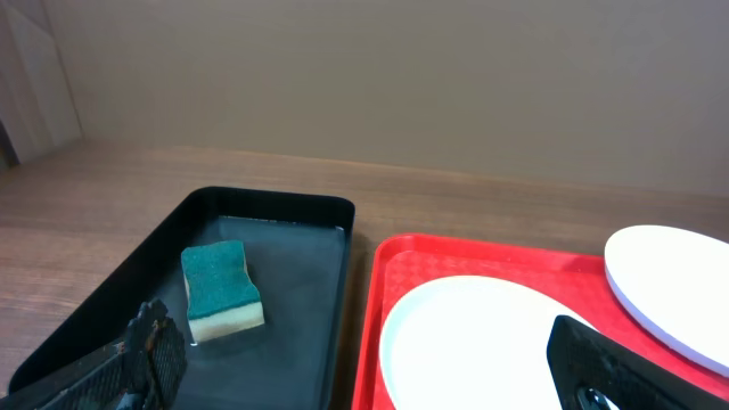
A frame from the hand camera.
1. From the camera's view, to which side is the gripper displaced from the sponge, right or left?
right
2. To find the sponge in a copy of this photo rotated 180 degrees, should you look on the right or left?
right
